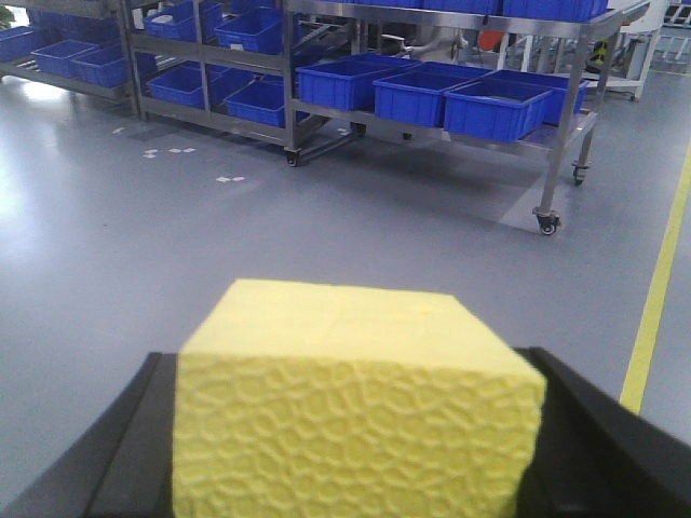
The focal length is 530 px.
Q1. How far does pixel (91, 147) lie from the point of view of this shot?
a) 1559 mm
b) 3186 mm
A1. b

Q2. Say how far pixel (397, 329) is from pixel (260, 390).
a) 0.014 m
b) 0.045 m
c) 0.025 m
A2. c

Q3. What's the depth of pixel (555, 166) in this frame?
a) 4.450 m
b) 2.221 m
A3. b

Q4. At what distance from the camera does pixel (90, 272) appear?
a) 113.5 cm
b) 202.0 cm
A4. b

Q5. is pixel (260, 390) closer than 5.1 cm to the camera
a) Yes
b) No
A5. b

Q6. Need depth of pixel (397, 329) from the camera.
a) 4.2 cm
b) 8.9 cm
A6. b

